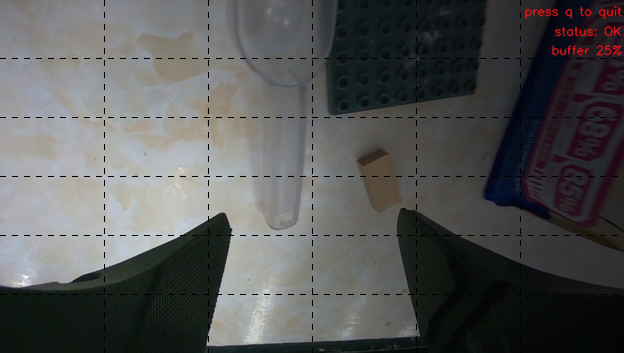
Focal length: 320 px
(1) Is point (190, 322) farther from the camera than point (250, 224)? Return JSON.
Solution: {"value": false}
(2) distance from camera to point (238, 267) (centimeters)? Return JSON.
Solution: {"value_cm": 26.8}
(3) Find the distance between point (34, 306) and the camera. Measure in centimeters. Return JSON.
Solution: {"value_cm": 4.5}
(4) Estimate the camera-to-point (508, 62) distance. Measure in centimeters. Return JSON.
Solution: {"value_cm": 27.4}
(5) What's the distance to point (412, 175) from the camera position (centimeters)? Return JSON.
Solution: {"value_cm": 29.0}
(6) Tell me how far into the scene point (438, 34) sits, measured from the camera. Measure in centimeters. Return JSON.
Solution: {"value_cm": 23.4}
